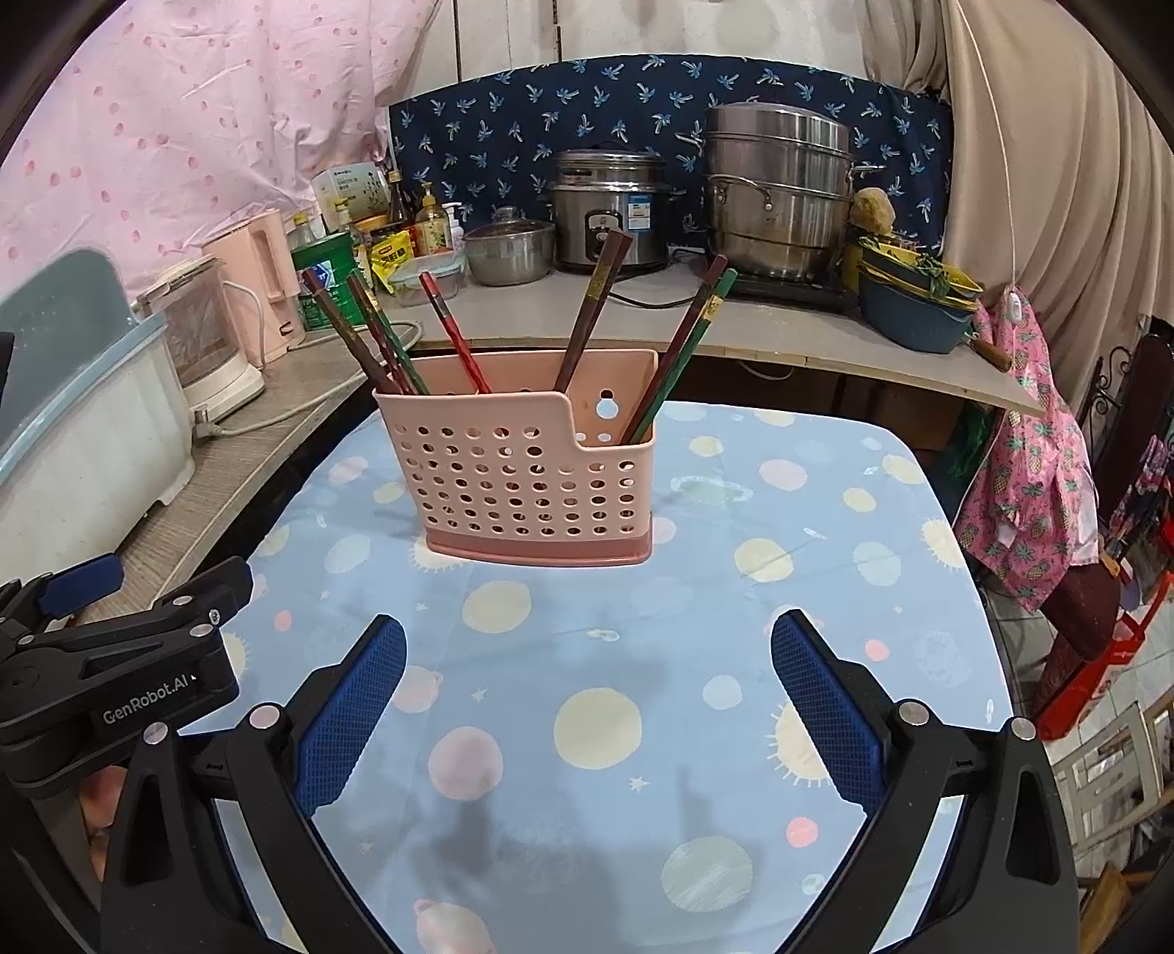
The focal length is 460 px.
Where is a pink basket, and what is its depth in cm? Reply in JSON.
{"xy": [515, 475], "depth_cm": 29.4}
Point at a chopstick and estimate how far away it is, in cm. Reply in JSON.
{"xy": [617, 243], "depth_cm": 20.1}
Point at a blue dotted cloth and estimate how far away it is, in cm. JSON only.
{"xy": [588, 766], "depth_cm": 22.7}
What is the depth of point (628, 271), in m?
0.816
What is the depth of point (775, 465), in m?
0.419
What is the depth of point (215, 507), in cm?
32.5
